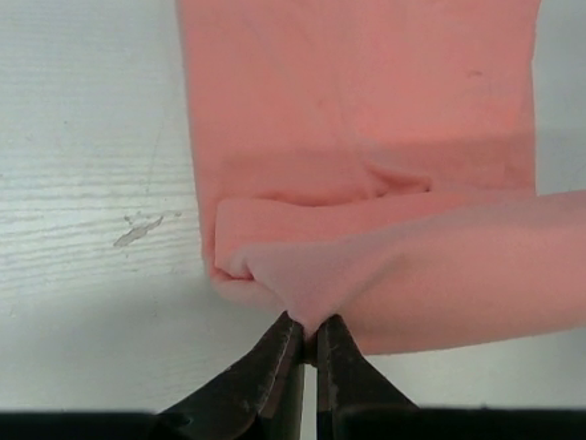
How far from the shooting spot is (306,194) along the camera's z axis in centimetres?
31.0

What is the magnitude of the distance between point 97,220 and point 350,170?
0.146m

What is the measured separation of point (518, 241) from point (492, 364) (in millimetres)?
213

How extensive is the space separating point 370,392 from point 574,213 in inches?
5.40

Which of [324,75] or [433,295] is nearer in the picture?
[433,295]

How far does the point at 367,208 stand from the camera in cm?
31.4

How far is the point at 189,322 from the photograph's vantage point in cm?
28.9

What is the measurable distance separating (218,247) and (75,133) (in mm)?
94

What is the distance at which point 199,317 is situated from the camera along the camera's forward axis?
0.956 ft

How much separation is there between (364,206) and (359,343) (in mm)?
177

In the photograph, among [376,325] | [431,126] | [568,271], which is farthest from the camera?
[431,126]

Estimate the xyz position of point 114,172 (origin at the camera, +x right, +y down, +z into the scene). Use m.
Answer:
(-0.094, -0.025, 0.286)

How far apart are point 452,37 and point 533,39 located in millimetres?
71

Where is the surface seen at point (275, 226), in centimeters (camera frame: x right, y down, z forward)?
(-0.9, 0.4, 29.4)

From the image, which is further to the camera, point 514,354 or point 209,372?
point 514,354

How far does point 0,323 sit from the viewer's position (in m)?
0.263

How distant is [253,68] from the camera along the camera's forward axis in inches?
12.13

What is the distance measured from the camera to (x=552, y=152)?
0.374 meters

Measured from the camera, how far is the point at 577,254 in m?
0.168

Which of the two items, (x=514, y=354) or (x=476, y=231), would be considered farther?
(x=514, y=354)

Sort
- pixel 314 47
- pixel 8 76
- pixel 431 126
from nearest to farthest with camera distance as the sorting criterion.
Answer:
1. pixel 8 76
2. pixel 314 47
3. pixel 431 126

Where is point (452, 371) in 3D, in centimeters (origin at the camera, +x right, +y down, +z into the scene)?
(10.7, 10.1, 33.5)

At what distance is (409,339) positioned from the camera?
0.152 metres
